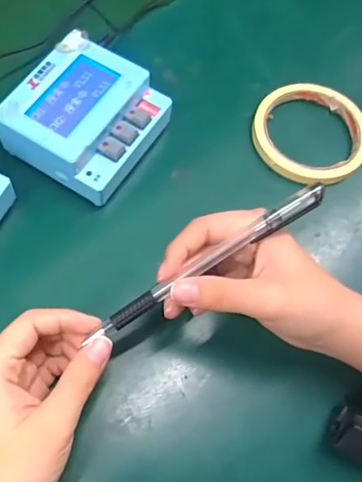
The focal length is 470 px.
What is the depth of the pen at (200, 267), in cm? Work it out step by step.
Edges: (82, 342), (324, 191)
Real size parallel to the image plane ≈ 16.1 cm
Size in the image = √((324 − 82)² + (342 − 191)²) = 285 px
Depth = focal length × real size ÷ size in the image = 470 × 16.1 ÷ 285 = 26.6 cm
